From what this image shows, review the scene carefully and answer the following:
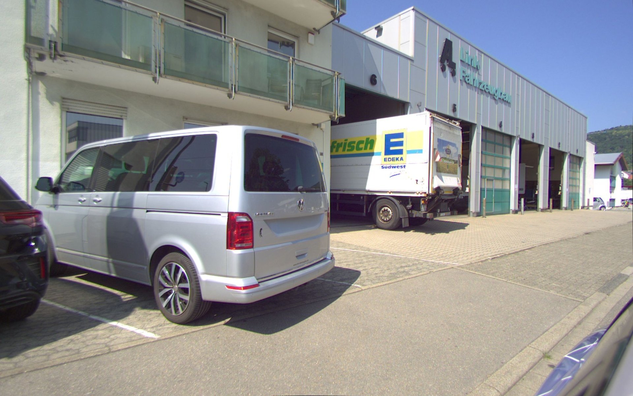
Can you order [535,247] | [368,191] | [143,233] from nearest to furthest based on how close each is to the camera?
[143,233], [535,247], [368,191]

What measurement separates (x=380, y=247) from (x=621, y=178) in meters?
50.7

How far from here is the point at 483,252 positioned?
294 inches

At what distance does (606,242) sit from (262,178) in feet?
39.0

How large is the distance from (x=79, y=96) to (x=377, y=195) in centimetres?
888

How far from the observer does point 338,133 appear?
1219 centimetres

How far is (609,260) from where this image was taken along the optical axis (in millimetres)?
7391

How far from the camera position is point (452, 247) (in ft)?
26.4

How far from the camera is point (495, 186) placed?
19021 millimetres

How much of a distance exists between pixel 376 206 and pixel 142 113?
7423 millimetres

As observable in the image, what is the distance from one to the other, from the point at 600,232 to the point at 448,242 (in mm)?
8286

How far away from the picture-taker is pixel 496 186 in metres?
19.1

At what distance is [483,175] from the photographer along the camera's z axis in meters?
18.0

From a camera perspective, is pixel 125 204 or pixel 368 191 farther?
pixel 368 191

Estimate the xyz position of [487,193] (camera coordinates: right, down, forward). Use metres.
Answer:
(9.85, -0.04, 18.38)

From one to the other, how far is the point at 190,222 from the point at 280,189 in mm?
908

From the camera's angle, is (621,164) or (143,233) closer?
(143,233)

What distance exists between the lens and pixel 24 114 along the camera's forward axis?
579 cm

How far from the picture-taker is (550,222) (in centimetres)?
1497

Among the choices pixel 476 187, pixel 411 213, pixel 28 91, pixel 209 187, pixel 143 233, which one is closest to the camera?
pixel 209 187

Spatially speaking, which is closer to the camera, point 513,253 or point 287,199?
point 287,199

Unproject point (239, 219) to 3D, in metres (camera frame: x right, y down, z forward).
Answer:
(-0.65, 0.22, 2.93)

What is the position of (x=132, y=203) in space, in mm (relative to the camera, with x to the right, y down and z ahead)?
(-1936, 94, 3521)
